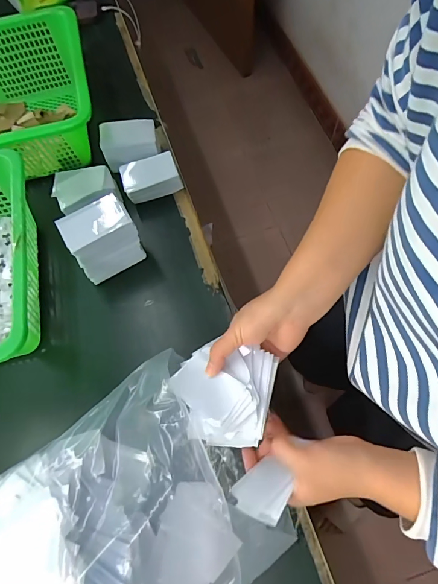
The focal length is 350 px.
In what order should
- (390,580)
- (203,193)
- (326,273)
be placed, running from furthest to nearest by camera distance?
(203,193) → (390,580) → (326,273)

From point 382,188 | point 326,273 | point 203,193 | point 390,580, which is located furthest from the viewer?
point 203,193

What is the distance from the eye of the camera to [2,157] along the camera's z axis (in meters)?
0.49

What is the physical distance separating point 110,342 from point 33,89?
546 millimetres

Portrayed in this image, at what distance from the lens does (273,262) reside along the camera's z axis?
58.22 inches

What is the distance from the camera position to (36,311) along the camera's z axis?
0.50 m

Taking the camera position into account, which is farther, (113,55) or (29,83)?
(113,55)

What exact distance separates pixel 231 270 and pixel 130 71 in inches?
33.86

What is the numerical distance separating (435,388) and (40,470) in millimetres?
389

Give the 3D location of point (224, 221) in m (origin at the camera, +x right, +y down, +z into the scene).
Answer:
(0.024, -0.294, 1.450)

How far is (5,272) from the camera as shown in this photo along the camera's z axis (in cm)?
53.9

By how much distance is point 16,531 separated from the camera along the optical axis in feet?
1.11

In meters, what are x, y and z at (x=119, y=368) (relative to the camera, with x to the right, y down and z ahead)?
(-0.156, 0.120, 0.548)

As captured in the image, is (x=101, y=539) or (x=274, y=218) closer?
(x=101, y=539)

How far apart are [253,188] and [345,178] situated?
1.18m

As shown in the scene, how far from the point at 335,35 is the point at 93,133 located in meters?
1.22

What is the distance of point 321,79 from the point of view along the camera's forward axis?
1429mm

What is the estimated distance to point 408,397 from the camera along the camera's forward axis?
1.006ft

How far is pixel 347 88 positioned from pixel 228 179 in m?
0.66

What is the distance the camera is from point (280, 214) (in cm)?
147.3

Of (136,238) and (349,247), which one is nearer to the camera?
(349,247)

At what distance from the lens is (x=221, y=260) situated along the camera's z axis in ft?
4.83

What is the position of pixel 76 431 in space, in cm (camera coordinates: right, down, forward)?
(-16.0, 15.6, 39.3)
